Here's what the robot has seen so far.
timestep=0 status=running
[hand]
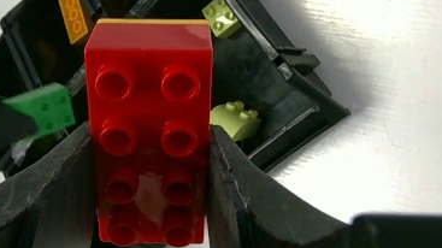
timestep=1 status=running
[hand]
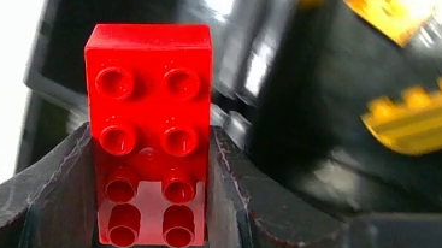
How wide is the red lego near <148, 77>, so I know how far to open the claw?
32 millimeters
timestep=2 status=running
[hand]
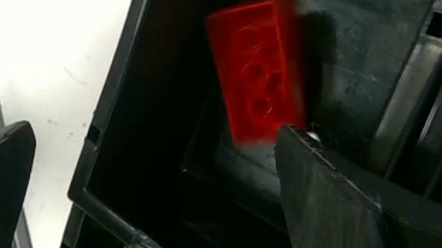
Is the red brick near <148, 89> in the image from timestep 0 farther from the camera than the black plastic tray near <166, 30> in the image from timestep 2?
no
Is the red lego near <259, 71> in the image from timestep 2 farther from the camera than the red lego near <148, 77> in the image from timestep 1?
yes
